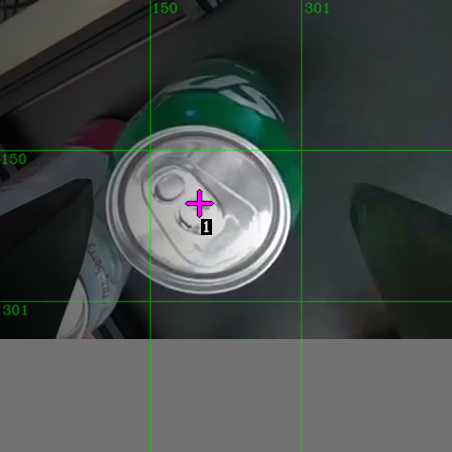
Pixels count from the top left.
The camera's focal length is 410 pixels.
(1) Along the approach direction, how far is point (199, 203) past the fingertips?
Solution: 0.8 cm
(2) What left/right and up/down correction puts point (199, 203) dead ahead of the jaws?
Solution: Left 0.7 cm, down 0.5 cm
